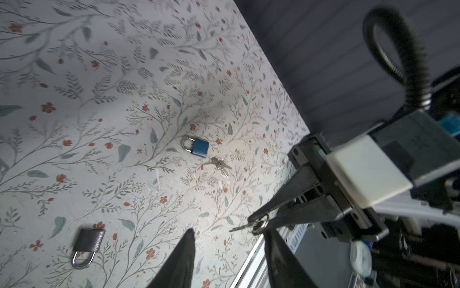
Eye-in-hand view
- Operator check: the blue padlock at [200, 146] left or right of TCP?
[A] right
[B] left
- B
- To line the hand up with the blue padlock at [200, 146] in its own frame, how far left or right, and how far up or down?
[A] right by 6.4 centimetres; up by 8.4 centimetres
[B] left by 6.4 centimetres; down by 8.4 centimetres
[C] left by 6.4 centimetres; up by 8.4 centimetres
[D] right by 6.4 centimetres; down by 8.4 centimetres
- B
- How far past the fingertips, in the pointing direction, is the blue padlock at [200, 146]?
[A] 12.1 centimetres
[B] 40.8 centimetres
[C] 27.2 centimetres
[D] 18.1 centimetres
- C
